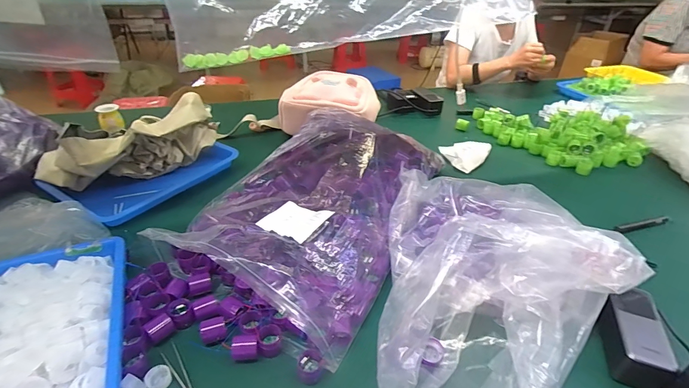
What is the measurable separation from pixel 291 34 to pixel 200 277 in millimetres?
363

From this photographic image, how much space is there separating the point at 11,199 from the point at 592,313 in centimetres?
94.2

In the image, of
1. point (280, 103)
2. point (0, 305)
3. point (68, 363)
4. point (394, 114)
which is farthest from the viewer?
point (394, 114)

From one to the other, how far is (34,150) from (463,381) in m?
0.814

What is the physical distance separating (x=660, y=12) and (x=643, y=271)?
1.983 m

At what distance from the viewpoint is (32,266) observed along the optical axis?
0.475m

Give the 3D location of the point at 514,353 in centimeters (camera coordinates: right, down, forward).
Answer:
(20.1, 18.8, 42.9)

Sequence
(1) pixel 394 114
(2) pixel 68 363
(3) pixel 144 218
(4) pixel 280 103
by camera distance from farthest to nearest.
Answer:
(1) pixel 394 114 > (4) pixel 280 103 > (3) pixel 144 218 > (2) pixel 68 363

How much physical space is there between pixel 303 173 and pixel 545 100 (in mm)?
1066

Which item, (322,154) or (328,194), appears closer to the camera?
(328,194)

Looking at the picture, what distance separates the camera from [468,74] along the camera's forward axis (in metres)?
1.292

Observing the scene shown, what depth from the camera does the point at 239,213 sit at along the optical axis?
0.610m

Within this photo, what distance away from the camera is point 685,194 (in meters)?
0.798

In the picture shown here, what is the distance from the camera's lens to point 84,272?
0.477m

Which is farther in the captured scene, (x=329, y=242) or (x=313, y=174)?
(x=313, y=174)

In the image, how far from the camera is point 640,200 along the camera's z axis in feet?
2.611

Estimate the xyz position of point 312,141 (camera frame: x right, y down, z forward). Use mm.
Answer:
(-63, -102, 713)

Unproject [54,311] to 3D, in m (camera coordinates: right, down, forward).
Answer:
(-0.336, 0.137, 0.422)

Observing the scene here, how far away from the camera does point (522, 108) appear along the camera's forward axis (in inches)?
51.99

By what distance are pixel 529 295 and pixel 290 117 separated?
0.709 meters

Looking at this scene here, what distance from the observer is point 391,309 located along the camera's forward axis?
42.1cm

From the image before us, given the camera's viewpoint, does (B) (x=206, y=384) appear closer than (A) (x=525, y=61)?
Yes

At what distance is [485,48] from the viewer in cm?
136.9
